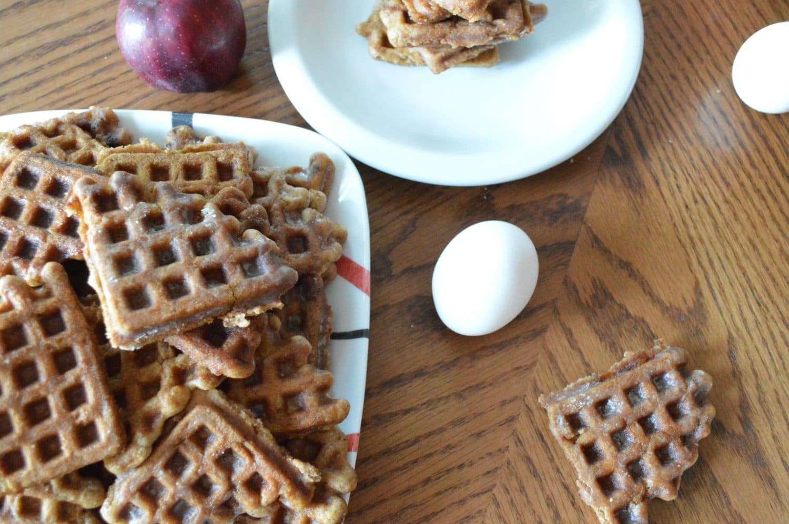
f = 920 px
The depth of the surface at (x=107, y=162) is 402 mm.
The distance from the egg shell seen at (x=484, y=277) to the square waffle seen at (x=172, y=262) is 138 mm.
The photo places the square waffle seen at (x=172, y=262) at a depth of 384 mm.
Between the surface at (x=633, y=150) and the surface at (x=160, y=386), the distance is 281 mm.
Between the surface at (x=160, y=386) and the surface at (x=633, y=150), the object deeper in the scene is the surface at (x=633, y=150).
